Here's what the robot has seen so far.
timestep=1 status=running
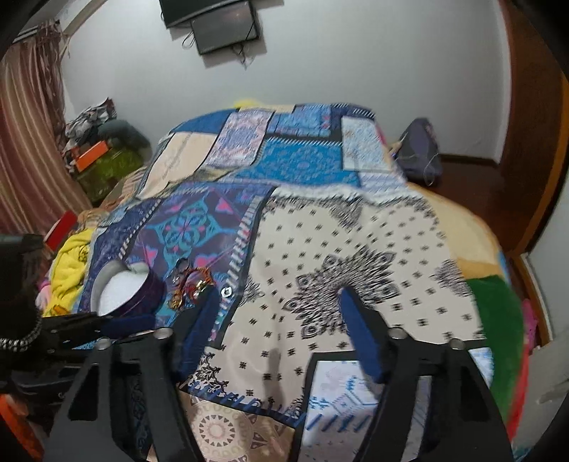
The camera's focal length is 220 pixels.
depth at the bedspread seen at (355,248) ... 0.22 meters
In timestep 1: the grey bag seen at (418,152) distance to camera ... 1.04 meters
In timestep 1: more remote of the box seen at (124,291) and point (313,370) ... The box seen at (124,291)
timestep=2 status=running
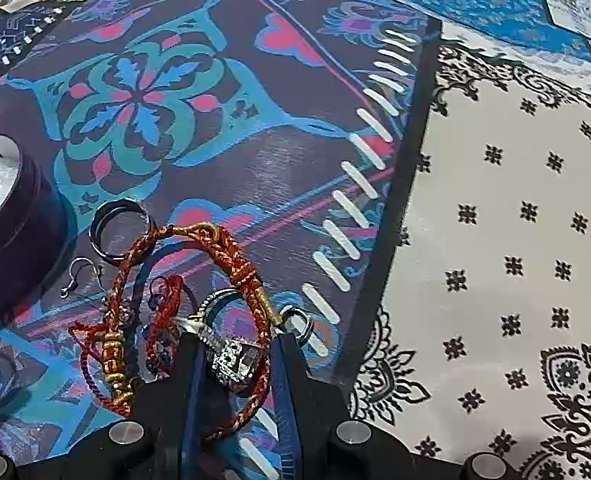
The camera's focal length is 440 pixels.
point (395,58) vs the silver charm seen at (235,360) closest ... The silver charm seen at (235,360)
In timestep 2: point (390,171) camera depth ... 0.14 meters
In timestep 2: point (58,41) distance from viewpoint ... 0.19 meters
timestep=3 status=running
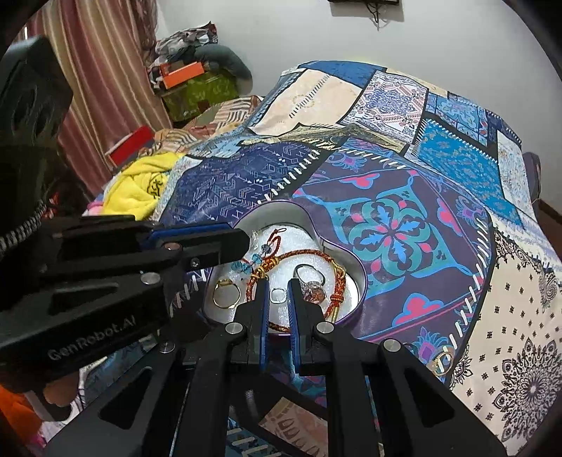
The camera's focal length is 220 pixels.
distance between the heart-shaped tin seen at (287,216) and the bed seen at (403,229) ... 0.10 meters
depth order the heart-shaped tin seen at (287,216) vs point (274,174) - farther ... Point (274,174)
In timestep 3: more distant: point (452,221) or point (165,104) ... Point (165,104)
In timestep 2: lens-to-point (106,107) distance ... 0.16 meters
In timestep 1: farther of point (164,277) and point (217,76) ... Point (217,76)
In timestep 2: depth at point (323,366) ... 0.13 meters
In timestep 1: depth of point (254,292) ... 0.23 meters
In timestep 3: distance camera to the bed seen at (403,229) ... 0.15 meters
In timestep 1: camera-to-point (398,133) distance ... 1.25 meters
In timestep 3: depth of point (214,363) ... 0.06 meters
